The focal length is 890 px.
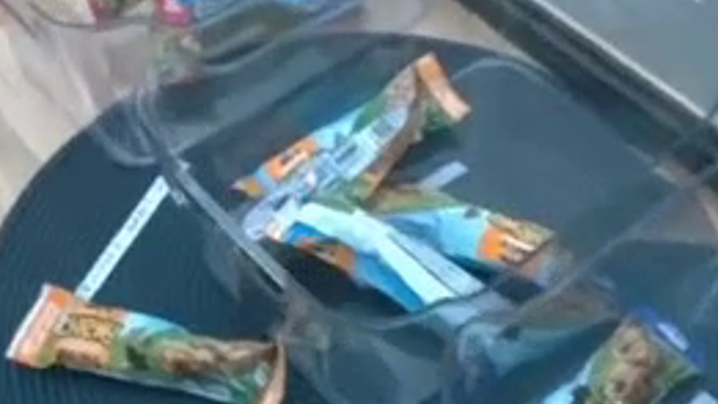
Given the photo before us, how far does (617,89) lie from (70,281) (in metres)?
0.318

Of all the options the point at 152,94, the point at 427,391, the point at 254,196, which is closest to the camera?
the point at 427,391

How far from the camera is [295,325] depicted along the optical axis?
41.2 centimetres

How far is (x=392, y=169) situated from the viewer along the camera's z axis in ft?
1.616

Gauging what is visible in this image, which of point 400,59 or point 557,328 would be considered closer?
point 557,328

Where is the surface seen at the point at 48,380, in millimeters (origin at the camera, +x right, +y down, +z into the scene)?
(-147, 85, 416)

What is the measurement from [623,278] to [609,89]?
0.418 ft

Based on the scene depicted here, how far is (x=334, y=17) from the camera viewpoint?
22.54 inches

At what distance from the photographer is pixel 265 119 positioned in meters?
0.517

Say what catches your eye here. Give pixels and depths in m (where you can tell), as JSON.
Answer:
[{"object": "clear plastic bin", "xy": [309, 372]}, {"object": "thin white stick", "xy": [119, 240], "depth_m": 0.468}]

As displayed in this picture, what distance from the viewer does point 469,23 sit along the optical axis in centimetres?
57.3

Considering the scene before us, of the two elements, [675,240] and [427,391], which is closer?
[427,391]

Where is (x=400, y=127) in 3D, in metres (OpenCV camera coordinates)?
(0.021, -0.036, 0.457)

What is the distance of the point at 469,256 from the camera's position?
429mm

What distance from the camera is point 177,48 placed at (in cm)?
52.6

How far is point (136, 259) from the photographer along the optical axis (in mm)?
460

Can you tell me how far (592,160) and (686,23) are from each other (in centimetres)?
8.7

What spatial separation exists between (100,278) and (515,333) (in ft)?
0.688
